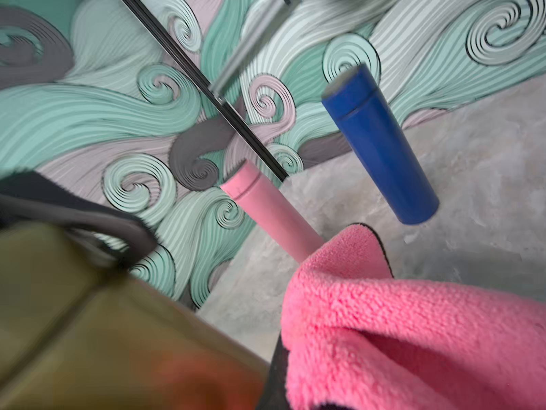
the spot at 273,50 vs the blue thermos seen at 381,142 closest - The blue thermos seen at 381,142.
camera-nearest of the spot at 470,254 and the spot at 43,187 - The spot at 43,187.
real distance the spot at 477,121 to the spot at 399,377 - 19.7 in.
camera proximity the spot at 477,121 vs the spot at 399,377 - The spot at 399,377.
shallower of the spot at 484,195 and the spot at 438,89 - The spot at 484,195.
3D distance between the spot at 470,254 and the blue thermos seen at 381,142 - 6.4 in.
